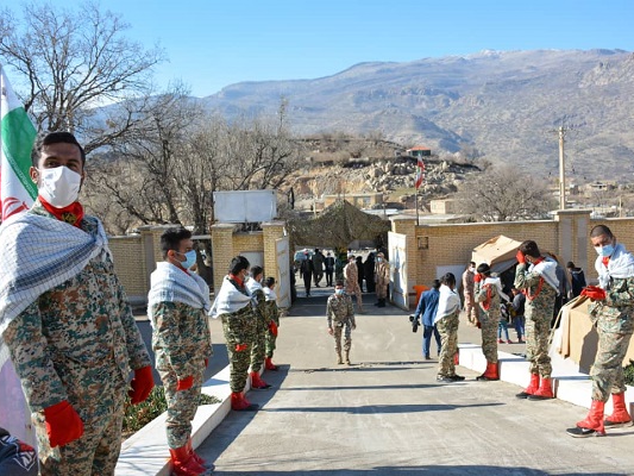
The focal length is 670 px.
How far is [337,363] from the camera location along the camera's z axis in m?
14.1

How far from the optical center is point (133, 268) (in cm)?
2113

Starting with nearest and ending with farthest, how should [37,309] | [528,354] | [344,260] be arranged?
[37,309] → [528,354] → [344,260]

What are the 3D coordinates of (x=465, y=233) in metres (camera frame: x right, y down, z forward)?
(4.64, -0.13, 20.82)

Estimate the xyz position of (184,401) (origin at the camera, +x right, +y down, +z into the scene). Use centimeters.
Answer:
(-99, 123, 506)

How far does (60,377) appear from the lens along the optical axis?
124 inches

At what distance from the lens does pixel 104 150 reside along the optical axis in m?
24.5

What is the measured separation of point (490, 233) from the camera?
68.5 ft

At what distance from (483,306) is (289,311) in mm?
11591

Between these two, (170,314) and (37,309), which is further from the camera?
(170,314)

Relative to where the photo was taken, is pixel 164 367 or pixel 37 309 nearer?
pixel 37 309

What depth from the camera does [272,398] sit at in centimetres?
945

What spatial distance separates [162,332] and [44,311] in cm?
198

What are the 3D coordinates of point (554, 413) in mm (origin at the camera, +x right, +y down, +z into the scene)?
(2537, 1871, 7102)

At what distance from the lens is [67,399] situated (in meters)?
3.08

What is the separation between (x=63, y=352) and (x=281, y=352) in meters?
12.6

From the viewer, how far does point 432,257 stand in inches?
821

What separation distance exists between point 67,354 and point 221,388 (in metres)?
5.32

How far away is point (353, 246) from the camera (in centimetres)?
3366

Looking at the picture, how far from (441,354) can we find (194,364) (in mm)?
6164

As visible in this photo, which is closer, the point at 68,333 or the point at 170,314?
the point at 68,333

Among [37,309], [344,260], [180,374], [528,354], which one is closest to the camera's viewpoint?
[37,309]

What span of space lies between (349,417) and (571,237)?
51.7ft
